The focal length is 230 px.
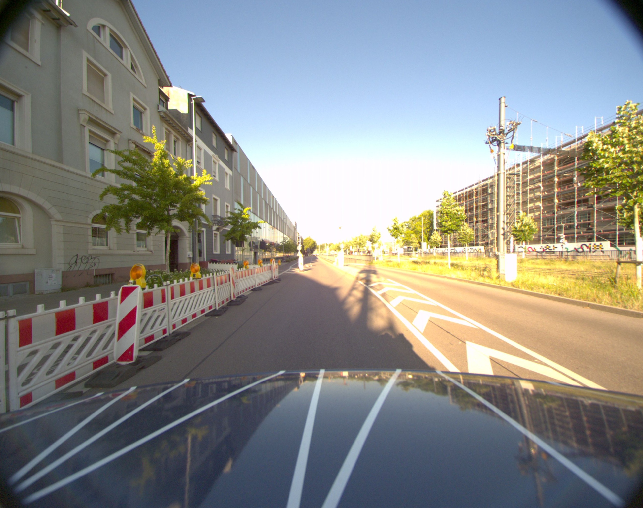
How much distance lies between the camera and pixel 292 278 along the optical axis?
16248mm

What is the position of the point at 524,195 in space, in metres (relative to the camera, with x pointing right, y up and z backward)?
(43.85, 13.36, -49.12)

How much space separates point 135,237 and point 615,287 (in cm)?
2130

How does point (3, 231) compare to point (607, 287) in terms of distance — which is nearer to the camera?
point (607, 287)

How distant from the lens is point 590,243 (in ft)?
113

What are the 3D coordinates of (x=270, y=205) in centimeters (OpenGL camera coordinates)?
(-1266, 1224, -5448)

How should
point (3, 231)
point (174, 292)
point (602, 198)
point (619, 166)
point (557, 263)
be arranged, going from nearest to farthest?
point (174, 292) → point (619, 166) → point (602, 198) → point (3, 231) → point (557, 263)

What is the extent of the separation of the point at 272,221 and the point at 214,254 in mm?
34849

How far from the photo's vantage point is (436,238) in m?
46.9

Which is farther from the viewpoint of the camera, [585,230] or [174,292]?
[585,230]

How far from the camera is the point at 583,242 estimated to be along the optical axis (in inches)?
1401

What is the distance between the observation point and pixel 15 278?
792 cm

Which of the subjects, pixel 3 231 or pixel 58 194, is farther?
pixel 58 194

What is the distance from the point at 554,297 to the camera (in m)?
7.02

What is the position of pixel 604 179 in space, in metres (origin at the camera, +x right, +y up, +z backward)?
(9.40, 2.57, -7.52)

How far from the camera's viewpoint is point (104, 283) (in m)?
11.2

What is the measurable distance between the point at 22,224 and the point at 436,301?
14939 millimetres

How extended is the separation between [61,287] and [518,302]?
16.8 meters

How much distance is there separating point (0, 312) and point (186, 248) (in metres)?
12.0

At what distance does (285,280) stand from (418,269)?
1102 cm

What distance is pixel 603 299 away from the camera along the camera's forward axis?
657 cm

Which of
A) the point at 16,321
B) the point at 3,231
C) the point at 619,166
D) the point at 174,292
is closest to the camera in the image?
the point at 174,292

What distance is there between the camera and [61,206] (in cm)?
925
